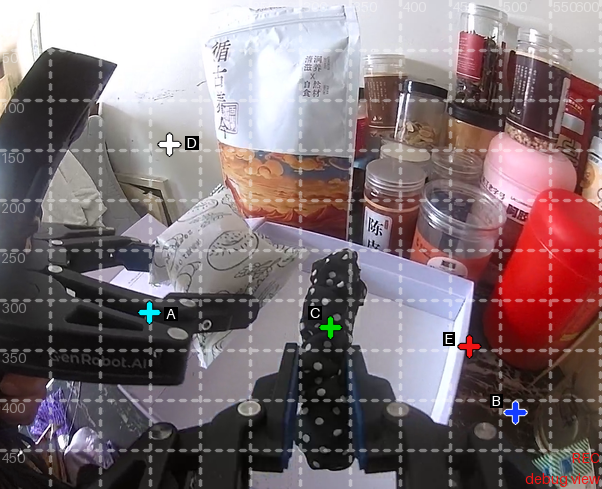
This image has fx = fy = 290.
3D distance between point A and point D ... 76.1 centimeters
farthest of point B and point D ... point D
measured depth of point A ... 9.8 centimeters
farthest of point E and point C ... point E
